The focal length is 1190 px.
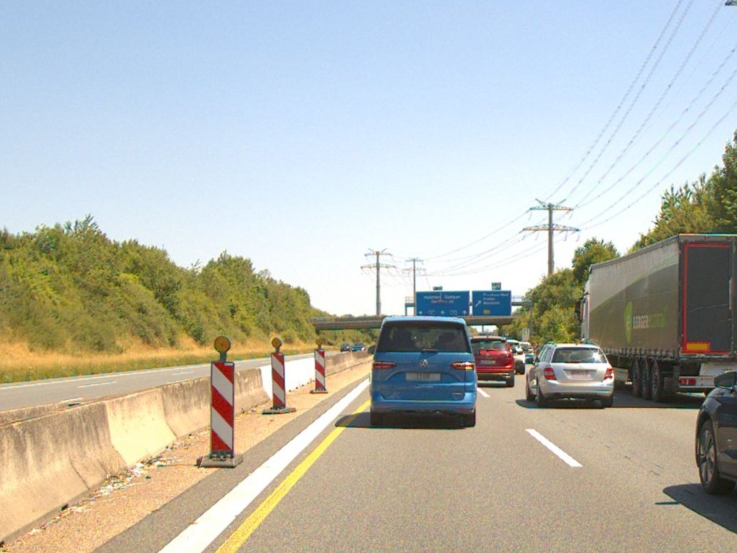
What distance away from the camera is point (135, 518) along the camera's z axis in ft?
32.9

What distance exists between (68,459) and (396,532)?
147 inches

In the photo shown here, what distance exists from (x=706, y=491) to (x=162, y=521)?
5410 mm

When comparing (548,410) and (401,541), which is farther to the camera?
(548,410)

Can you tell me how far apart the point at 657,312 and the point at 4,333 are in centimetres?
5727

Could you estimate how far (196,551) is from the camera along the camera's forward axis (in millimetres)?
8537

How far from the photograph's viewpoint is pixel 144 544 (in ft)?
28.9

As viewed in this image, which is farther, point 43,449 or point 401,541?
point 43,449

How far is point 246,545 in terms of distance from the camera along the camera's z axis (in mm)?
8812

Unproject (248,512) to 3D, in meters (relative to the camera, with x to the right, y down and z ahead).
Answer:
(-1.04, 1.95, 10.36)

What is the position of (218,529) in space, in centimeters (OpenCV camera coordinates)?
(-118, 190, 941)

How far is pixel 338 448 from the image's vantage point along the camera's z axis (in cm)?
1642

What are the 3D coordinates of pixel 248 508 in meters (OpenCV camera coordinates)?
(-1.06, 1.97, 10.65)

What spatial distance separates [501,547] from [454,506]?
1.99 metres

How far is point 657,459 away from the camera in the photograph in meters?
14.9

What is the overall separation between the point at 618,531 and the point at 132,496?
15.6 ft

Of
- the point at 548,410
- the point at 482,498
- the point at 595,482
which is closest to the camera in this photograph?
the point at 482,498

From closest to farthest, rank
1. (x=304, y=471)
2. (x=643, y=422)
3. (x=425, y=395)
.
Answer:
(x=304, y=471) → (x=425, y=395) → (x=643, y=422)

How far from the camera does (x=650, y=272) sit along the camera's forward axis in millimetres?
30512

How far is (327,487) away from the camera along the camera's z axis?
1208cm

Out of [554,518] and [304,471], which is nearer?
[554,518]

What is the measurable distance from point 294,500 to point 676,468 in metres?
4.98

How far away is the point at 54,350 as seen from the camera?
81.5 metres
